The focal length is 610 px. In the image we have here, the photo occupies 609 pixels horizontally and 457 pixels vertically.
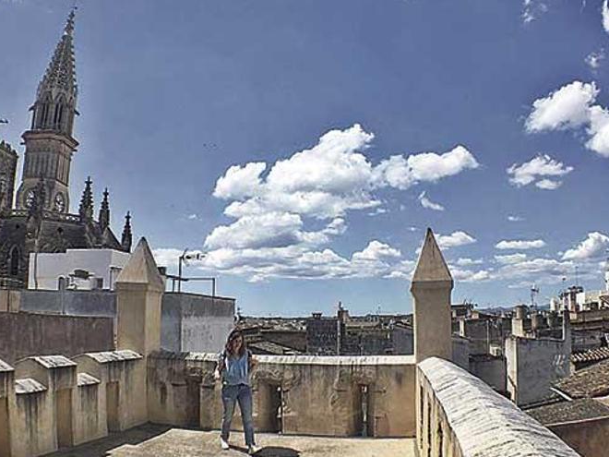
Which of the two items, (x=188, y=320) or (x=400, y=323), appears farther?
(x=400, y=323)

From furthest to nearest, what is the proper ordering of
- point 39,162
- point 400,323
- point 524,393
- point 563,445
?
point 39,162 > point 400,323 > point 524,393 > point 563,445

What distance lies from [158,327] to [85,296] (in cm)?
1463

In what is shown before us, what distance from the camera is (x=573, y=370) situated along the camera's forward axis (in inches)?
1200

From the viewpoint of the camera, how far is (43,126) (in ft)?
215

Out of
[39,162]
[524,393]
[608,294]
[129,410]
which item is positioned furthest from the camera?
[608,294]

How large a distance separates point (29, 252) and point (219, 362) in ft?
142

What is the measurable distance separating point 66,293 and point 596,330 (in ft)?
138

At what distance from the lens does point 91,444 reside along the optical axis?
298 inches

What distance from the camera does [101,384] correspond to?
315 inches

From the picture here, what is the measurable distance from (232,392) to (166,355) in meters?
2.01

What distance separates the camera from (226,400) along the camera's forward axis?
758 centimetres

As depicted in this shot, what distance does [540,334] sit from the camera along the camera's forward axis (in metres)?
39.9

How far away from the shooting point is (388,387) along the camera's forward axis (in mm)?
7923

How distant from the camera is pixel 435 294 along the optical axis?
7747mm

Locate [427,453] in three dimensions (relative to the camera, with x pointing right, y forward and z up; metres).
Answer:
(1.15, 5.73, -2.11)

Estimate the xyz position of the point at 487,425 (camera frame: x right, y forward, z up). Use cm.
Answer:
(95, 318, -102)

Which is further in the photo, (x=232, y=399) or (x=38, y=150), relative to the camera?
(x=38, y=150)

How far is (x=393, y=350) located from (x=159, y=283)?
2556cm

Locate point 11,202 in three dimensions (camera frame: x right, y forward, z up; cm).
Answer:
(-2758, 5816, 243)

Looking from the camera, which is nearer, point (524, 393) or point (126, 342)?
point (126, 342)

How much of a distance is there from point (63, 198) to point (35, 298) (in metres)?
44.9

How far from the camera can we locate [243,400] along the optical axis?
7.48m
